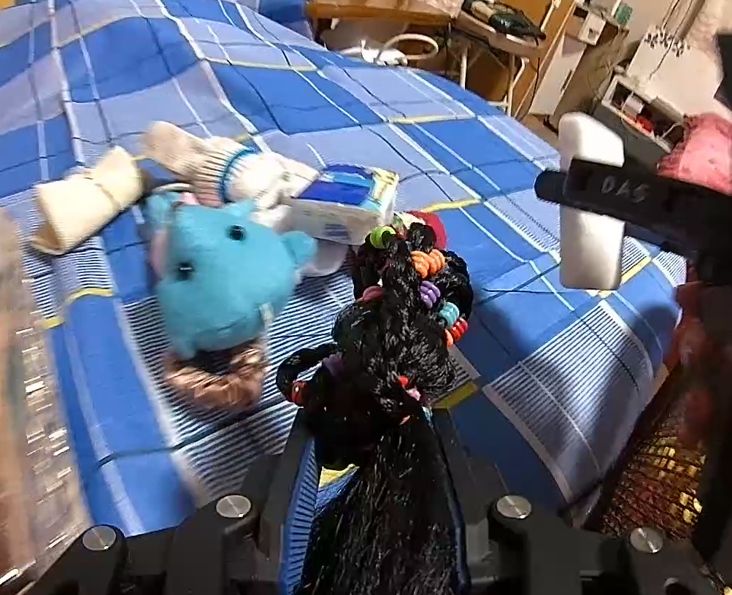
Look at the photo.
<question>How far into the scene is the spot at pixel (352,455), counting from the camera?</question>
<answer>11.6 cm</answer>
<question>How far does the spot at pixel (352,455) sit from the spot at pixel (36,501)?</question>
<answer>9.5 cm</answer>
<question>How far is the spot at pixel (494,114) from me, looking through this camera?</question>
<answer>64.5 cm</answer>
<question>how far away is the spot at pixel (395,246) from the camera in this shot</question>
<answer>14.8 cm</answer>
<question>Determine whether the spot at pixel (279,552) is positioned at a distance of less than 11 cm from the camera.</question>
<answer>yes</answer>
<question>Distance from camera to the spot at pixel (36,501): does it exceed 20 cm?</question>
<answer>no</answer>
